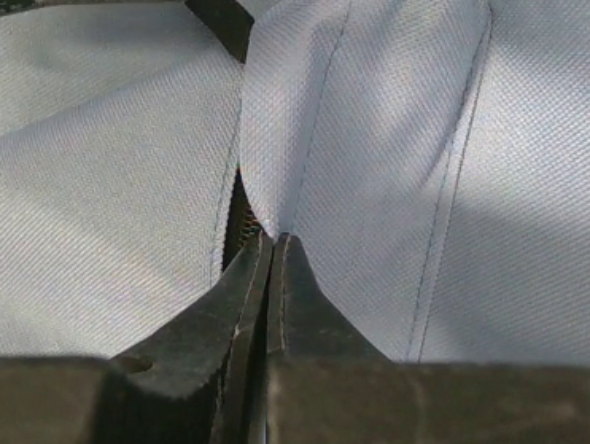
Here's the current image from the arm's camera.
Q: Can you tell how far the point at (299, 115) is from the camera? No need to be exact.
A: Around 0.14m.
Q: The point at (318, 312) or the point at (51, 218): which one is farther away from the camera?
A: The point at (51, 218).
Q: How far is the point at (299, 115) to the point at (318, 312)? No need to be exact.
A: Around 0.06m.
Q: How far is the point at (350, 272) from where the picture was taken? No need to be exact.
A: Around 0.16m.
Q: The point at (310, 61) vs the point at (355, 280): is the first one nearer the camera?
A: Yes.
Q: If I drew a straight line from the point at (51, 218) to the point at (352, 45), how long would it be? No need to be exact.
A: Around 0.10m.
